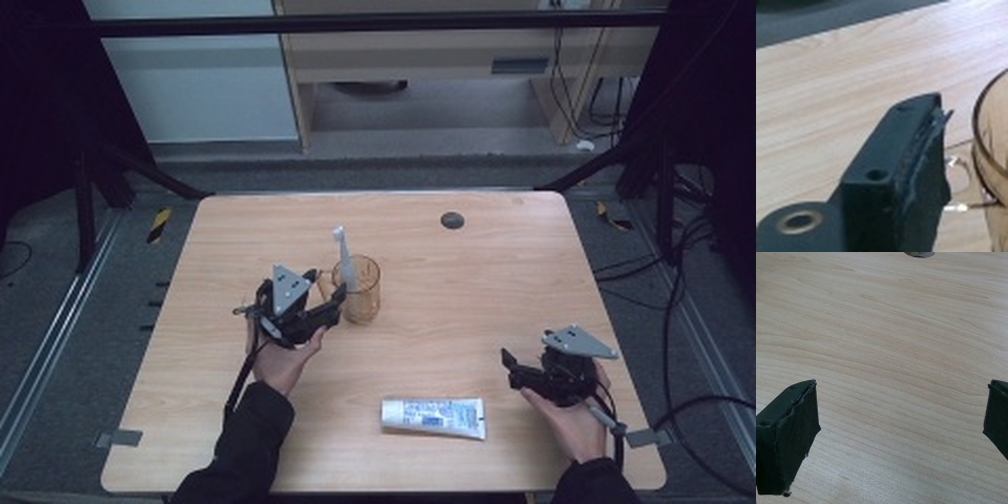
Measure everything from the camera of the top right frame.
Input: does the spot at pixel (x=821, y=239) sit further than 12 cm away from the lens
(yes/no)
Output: no
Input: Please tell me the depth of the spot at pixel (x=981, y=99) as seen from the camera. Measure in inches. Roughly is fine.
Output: about 7 in
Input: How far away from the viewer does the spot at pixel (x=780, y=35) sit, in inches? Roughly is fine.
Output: about 65 in
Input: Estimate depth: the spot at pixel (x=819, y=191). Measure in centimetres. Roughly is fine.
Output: about 30 cm
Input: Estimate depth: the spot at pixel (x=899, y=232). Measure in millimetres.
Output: about 75 mm
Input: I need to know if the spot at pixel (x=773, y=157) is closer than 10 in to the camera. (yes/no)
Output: no
